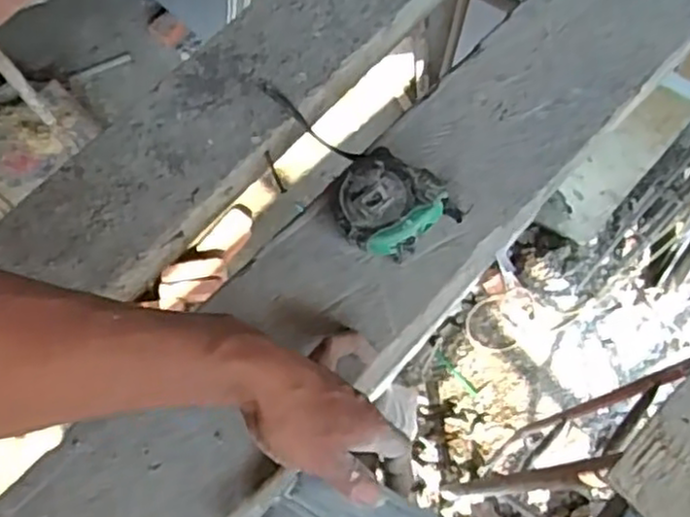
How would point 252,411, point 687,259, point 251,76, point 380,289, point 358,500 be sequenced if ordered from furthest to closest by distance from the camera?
point 687,259 > point 251,76 > point 380,289 > point 358,500 > point 252,411

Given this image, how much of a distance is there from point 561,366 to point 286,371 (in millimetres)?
2359

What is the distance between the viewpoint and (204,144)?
1.839 ft

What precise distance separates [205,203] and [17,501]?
0.24 m

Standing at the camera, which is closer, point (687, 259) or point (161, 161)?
point (161, 161)

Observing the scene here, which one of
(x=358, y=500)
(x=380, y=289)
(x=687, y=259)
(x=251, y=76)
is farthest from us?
(x=687, y=259)

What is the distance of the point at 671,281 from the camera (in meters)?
2.60

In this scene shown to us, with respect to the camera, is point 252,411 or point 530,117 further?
point 530,117

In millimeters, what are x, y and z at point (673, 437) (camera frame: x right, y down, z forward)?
(225, 123, 501)

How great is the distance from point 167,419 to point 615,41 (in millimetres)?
451

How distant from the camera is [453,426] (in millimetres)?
2488

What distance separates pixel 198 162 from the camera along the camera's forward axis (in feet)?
1.83

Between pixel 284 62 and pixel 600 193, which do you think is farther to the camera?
pixel 600 193

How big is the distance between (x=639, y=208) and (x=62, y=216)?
2.33 meters

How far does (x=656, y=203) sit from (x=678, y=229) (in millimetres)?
113

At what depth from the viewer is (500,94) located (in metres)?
0.57

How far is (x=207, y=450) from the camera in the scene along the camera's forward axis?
482 mm

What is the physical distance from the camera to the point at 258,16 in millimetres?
604

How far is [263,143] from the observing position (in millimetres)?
567

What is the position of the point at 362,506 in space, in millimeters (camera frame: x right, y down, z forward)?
(10, 150, 443)

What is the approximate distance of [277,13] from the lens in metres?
0.60

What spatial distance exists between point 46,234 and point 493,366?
220.0 centimetres

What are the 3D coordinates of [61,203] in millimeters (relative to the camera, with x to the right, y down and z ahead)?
(-209, -41, 540)
